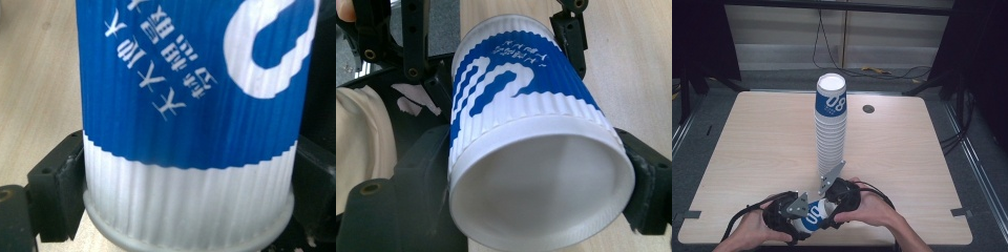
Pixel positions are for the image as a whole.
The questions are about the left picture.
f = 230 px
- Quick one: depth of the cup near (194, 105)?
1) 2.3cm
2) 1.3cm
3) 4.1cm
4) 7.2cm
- 3
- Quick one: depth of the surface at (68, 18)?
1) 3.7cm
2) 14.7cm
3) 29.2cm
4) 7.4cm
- 2
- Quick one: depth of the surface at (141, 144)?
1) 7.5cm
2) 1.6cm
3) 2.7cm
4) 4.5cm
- 4
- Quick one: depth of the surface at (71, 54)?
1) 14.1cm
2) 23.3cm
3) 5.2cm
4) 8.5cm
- 1
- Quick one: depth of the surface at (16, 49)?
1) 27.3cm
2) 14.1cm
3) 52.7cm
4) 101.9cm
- 2
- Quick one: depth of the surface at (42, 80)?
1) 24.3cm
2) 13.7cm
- 2
